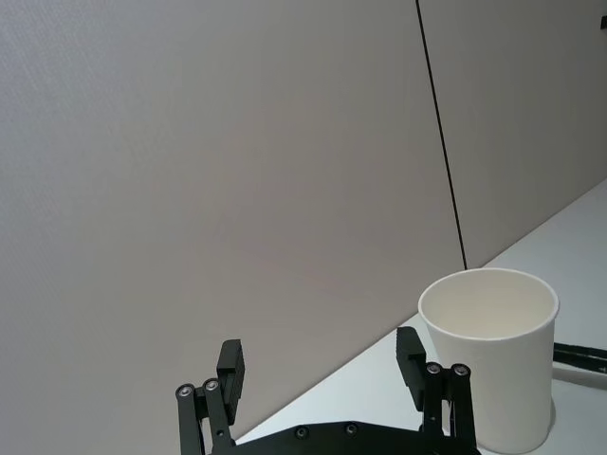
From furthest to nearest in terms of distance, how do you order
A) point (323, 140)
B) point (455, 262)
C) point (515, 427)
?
point (455, 262), point (323, 140), point (515, 427)

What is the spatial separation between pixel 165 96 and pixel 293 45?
0.128 metres

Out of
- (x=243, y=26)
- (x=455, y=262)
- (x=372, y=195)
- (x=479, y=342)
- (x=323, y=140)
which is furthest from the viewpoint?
(x=455, y=262)

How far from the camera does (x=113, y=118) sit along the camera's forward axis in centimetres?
27.4

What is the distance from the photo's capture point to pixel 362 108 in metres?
0.388

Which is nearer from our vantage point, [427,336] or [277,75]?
[277,75]

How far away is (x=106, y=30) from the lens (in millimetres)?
267

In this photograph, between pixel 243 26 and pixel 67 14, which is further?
pixel 243 26

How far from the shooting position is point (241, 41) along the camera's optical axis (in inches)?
12.54

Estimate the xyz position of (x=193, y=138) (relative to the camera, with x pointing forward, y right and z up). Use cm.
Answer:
(30.5, -9.1, 6.8)

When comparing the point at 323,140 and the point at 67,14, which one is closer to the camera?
the point at 67,14

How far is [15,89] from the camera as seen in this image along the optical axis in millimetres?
244

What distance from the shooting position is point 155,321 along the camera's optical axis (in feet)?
0.985

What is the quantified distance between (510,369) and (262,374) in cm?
21.4

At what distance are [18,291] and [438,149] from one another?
430mm

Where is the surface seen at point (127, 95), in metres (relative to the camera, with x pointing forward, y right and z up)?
(0.278, -0.133, 0.095)

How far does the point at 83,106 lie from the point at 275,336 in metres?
0.250

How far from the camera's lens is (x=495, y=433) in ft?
0.854

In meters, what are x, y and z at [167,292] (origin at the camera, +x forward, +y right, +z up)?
(0.303, -0.112, -0.058)

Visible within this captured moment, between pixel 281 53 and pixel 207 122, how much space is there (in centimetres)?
9.6

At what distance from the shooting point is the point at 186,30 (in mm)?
295

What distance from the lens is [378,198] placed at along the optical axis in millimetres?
410

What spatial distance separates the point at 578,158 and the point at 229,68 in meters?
0.602
